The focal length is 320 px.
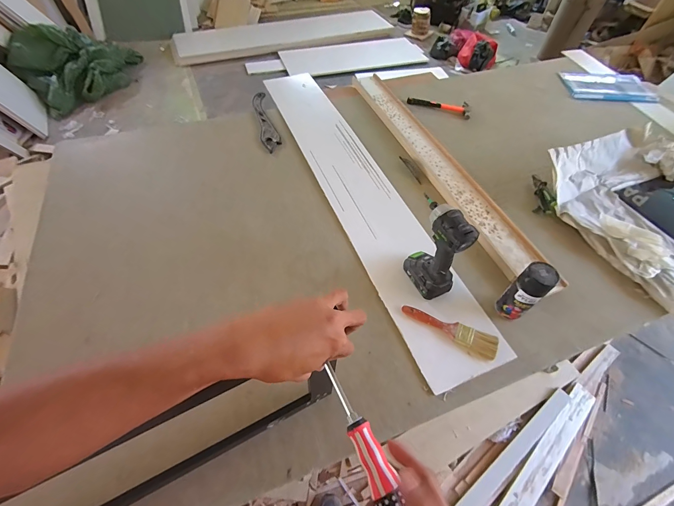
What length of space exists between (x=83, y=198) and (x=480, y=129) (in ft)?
4.439

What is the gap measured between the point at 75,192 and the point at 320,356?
1033 millimetres

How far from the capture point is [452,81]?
4.404 ft

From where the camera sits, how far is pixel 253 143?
43.05 inches

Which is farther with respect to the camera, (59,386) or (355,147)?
(355,147)

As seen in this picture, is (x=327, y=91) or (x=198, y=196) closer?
(x=198, y=196)

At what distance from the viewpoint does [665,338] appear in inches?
60.59

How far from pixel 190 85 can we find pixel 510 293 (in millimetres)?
2658

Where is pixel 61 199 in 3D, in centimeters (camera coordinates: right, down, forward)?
(-79.9, -15.4, 92.0)

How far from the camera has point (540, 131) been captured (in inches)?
45.54

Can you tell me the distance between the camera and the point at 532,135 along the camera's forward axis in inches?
45.22

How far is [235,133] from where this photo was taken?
3.639ft

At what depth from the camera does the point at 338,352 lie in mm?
314

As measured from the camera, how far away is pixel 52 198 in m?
0.915

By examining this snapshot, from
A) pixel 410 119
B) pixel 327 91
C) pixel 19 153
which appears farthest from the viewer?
pixel 19 153

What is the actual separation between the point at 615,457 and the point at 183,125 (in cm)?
204.3

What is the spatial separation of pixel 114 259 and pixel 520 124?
142.2 cm

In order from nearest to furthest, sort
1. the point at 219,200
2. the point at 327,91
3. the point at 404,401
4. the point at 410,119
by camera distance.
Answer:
the point at 404,401
the point at 219,200
the point at 410,119
the point at 327,91

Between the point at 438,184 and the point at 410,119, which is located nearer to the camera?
the point at 438,184

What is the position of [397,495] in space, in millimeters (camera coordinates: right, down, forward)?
(56, 225, 295)

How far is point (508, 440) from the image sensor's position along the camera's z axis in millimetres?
1231

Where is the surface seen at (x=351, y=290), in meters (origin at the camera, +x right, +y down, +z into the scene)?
(0.035, 0.093, 0.790)

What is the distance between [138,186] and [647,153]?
5.567 ft
